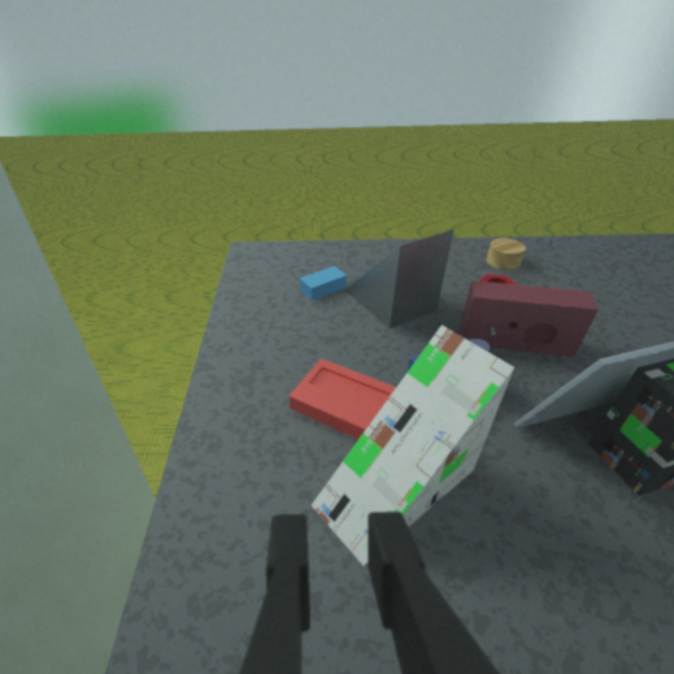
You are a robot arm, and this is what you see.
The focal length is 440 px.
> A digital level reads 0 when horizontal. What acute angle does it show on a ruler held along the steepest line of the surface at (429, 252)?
about 90°
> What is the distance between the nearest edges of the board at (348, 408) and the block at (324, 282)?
about 12.4 cm
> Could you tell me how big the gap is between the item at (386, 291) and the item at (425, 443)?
about 13.7 cm
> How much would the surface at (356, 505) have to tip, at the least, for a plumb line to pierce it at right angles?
about 43°
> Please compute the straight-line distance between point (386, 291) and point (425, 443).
about 21.3 cm
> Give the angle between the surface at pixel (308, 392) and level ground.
about 1°
